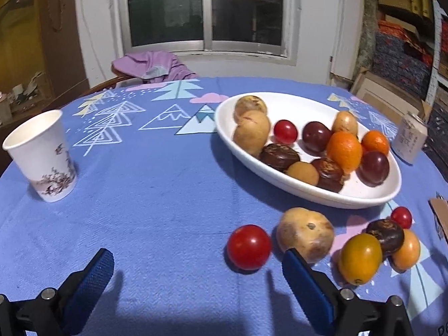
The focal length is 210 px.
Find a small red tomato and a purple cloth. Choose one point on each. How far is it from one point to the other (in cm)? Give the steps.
Small red tomato: at (249, 244), depth ~ 12.4 cm
Purple cloth: at (156, 67), depth ~ 84.3 cm
Gap across the image ~ 67.6 cm
Depth gap = 84.3 - 12.4 = 71.9 cm
Total distance = sqrt(gap across the image**2 + depth gap**2) = sqrt(67.6**2 + 71.9**2) = 98.7 cm
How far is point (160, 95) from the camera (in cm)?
38.4
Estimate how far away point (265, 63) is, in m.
1.088
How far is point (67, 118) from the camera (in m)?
0.351
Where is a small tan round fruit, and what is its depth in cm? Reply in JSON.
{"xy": [303, 171], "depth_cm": 15.5}
